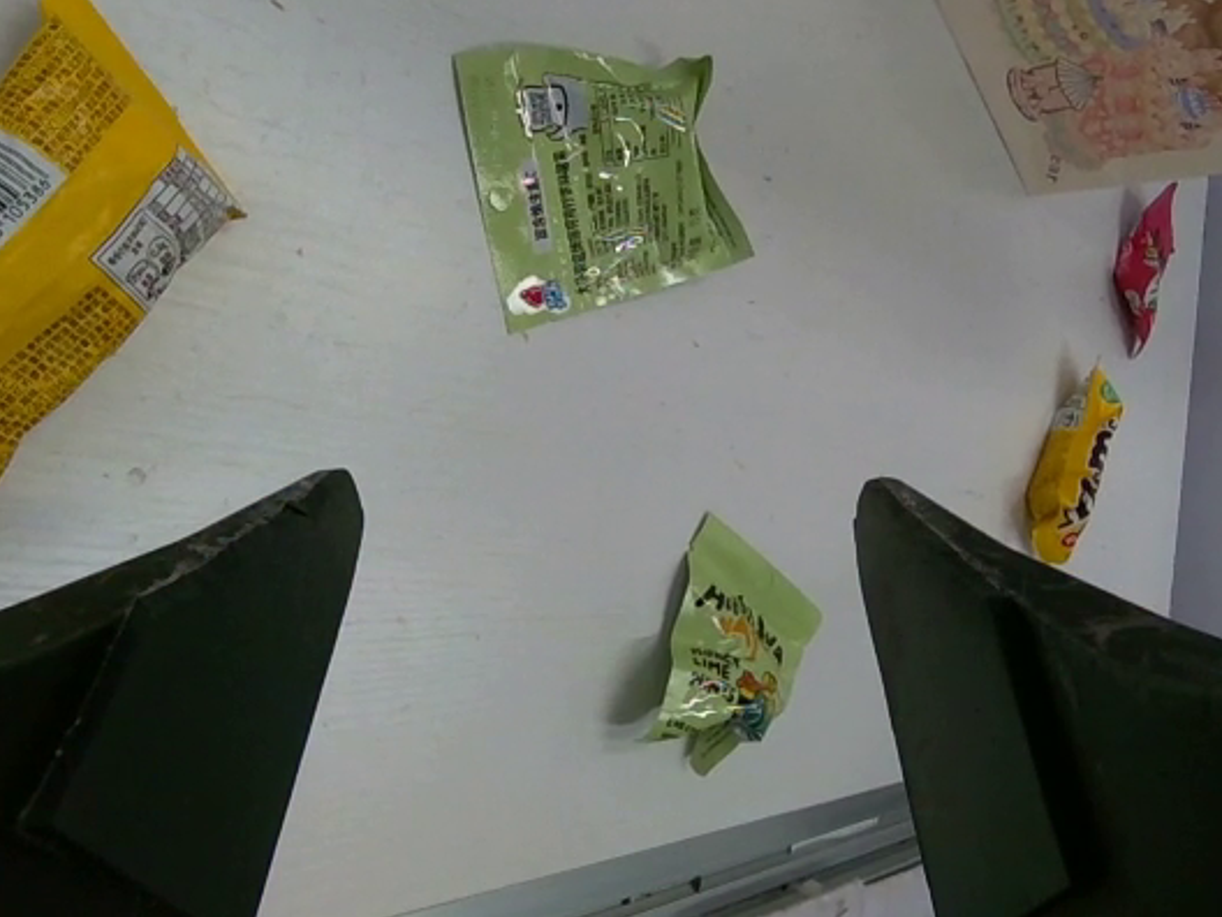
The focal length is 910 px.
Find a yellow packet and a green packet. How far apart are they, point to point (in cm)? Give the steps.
Yellow packet: at (1065, 478), depth ~ 53.8 cm
Green packet: at (602, 209), depth ~ 32.1 cm
Gap across the image ~ 29.1 cm
Depth gap = 53.8 - 32.1 = 21.7 cm
Straight-line distance = sqrt(gap across the image**2 + depth gap**2) = sqrt(29.1**2 + 21.7**2) = 36.3 cm
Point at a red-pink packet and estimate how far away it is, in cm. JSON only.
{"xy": [1149, 246], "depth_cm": 63.5}
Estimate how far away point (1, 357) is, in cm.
18.8
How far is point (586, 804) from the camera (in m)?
0.334
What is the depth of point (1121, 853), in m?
0.068
